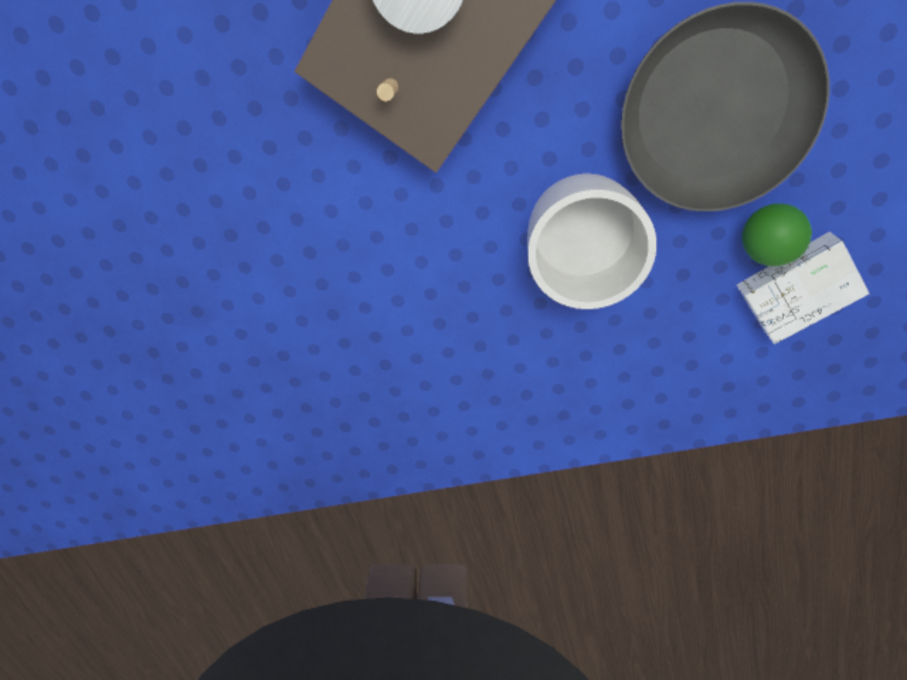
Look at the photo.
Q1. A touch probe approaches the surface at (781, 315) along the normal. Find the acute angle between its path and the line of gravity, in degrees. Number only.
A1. 0

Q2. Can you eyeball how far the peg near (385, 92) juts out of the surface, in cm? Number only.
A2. 1.7

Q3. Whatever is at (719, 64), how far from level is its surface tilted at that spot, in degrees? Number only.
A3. 0

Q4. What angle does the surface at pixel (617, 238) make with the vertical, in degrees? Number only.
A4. 90

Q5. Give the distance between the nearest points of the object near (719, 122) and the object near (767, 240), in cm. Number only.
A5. 1.0

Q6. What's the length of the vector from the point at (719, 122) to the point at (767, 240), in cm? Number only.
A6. 6.9

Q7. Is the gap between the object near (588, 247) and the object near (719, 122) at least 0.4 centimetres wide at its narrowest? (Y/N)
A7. Y

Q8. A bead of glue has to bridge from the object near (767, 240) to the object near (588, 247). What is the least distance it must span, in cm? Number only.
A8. 5.5

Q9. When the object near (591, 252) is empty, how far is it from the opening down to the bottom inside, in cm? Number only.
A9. 3.5

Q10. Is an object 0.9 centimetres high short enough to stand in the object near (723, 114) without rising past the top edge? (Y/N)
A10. Y

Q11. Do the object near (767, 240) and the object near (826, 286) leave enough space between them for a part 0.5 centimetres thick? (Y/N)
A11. Y

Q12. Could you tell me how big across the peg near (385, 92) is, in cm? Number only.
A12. 0.8

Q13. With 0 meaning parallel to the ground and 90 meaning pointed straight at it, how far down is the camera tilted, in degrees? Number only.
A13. 61

